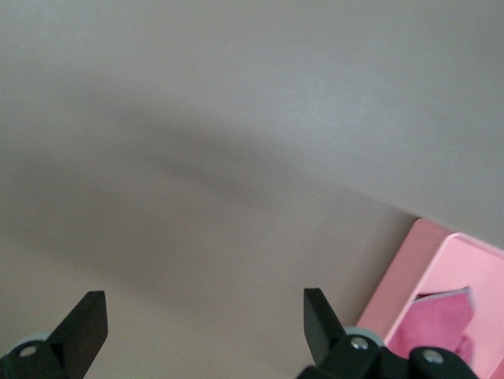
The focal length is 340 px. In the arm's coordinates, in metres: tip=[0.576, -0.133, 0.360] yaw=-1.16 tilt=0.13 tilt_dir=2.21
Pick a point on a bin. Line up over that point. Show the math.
Bin: at (409, 275)
Spot straight below the gripper: (249, 175)
Error right in the image ≈ 0.219 m
Error up in the image ≈ -0.124 m
Image right, in the arm's axes = (cos(yaw), sin(yaw)) = (cos(-1.16), sin(-1.16)) = (0.399, -0.917)
Image up, in the arm's axes = (-sin(yaw), cos(yaw)) = (0.917, 0.399)
Move = error right × image right + error up × image up = 0.219 × (0.399, -0.917) + (-0.124) × (0.917, 0.399) = (-0.026, -0.250) m
New position = tip + move = (0.576, -0.133) + (-0.026, -0.250) = (0.550, -0.383) m
Distance to move = √((-0.026)² + (-0.250)²) = 0.251 m
Already lined up (within 0.02 m)? 0.251 ≥ 0.02, so no
